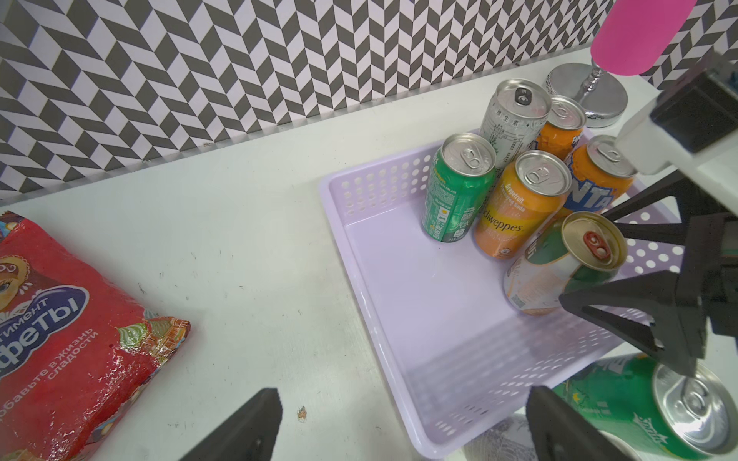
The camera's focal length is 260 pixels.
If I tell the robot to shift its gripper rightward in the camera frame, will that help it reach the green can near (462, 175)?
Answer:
yes
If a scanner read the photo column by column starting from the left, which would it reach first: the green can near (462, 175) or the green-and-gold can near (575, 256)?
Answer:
the green can
